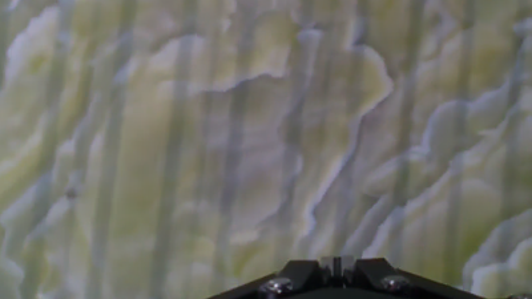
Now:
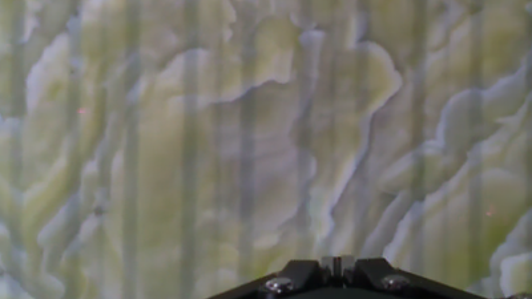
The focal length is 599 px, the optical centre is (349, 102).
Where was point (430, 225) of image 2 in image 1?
[409, 230]
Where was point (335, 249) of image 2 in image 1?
[315, 249]
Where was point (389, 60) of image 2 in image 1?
[382, 65]
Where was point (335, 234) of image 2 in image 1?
[316, 234]
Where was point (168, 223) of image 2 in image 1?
[144, 211]
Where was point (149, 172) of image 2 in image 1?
[130, 156]
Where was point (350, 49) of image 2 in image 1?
[346, 51]
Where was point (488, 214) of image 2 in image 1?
[465, 223]
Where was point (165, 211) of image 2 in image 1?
[143, 199]
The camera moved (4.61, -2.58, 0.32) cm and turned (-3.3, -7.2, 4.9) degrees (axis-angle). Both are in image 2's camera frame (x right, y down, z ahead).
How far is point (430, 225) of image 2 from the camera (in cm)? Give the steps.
Match in image 1: (409, 230)
Lens distortion: small
Without the rotation = (409, 230) rotated by (3.3, 7.2, -4.9) degrees = (495, 188)
Shift in x = 495 - 430 = 65 px
Pixels from centre = 495 - 349 = 146 px
Depth = (focal length * move right - pixels from centre * move ahead) / shift = (599 * 4.61 - 146 * 0.32) / 65 = (2761.39 - 46.72) / 65 = 2714.67 / 65 = 41.8 cm
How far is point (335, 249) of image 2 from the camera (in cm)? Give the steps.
Match in image 1: (315, 249)
Lens distortion: small
Without the rotation = (315, 249) rotated by (3.3, 7.2, -4.9) degrees = (401, 212)
Shift in x = 401 - 335 = 66 px
Pixels from centre = 401 - 349 = 52 px
Depth = (focal length * move right - pixels from centre * move ahead) / shift = (599 * 4.61 - 52 * 0.32) / 66 = (2761.39 - 16.64) / 66 = 2744.75 / 66 = 41.6 cm
